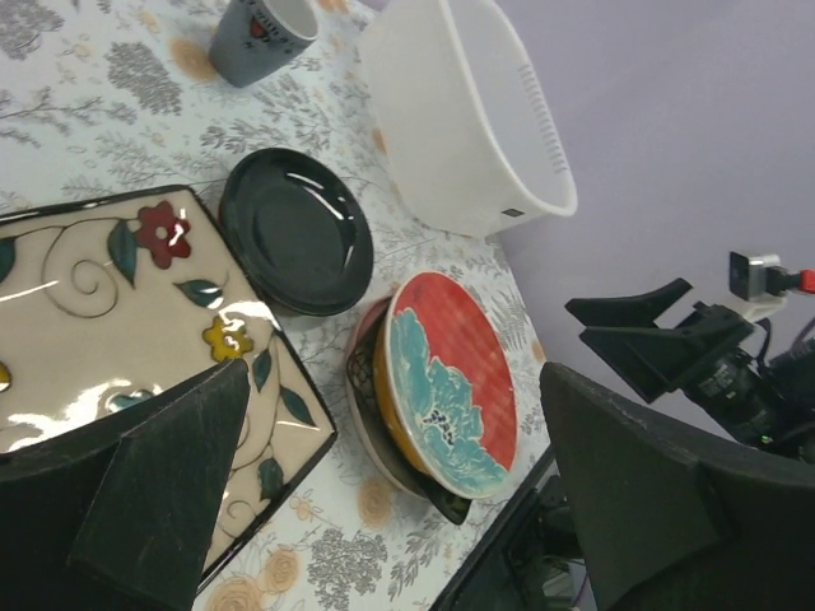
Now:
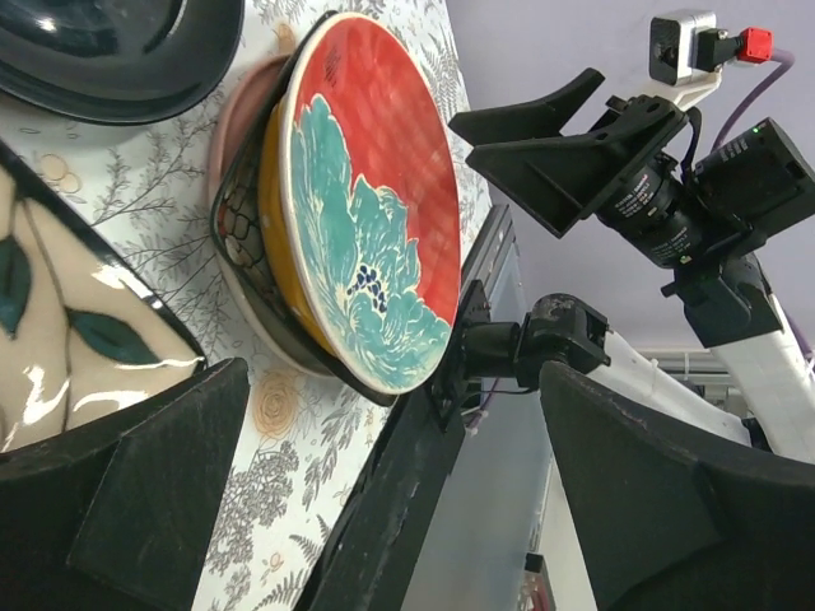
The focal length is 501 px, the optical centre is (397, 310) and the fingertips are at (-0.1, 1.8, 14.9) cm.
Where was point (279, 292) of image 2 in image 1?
[381, 416]
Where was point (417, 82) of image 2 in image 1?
[475, 309]
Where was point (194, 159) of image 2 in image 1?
[340, 343]
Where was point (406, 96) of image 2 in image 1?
[469, 317]
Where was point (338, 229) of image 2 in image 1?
[419, 383]
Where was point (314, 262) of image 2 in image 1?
[401, 392]
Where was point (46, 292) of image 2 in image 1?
[274, 376]
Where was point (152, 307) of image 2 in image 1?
[315, 394]
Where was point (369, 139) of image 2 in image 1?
[442, 337]
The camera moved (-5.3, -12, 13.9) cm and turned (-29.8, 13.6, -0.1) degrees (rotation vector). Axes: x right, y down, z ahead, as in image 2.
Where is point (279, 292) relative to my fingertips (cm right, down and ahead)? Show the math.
Match in image 1: (381, 416)
Lens distortion: small
With the camera's turn undone = (381, 416) rotated by (29.8, -13.6, 0.1) degrees = (254, 146)
Parallax in y = 146 - 292 = -146 px
Pixels from centre = 146 - 310 = -164 px
Depth = (focal length * move down - pixels from centre * move ahead) / parallax = (501 * (-12) - (-164) * 13.9) / (-146) = (-6012 - (-2279.6)) / (-146) = -3732.4 / (-146) = 25.6 cm
Right of the camera = (x - centre x) * depth / focal length = (279 - 397) * 25.6 / 501 = -6.0 cm
Down from the camera = (y - centre y) * depth / focal length = (292 - 310) * 25.6 / 501 = -0.9 cm
Offset = (right, down, depth) - fingertips = (-6.0, -0.9, 25.6) - (-0.1, 1.8, 14.9) = (-5.9, -2.7, 10.7) cm
Is that point where the fingertips would close? no
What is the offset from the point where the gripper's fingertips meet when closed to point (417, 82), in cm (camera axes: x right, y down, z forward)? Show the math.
Match in image 1: (475, 309)
Lens distortion: small
With the camera's turn undone = (475, 309) rotated by (29.8, -13.6, 0.1) degrees = (355, 22)
Parallax in x = 355 - 417 = -62 px
Pixels from centre = 355 - 397 = -42 px
Depth = (focal length * move right - pixels from centre * move ahead) / parallax = (501 * (-5.3) - (-42) * 13.9) / (-62) = (-2655.3 - (-583.8)) / (-62) = -2071.5 / (-62) = 33.4 cm
Right of the camera ~ 1.3 cm
Down from the camera ~ -15.4 cm
Offset = (right, down, depth) - fingertips = (1.3, -15.4, 33.4) - (-0.1, 1.8, 14.9) = (1.4, -17.2, 18.5) cm
Is that point where the fingertips would close? no
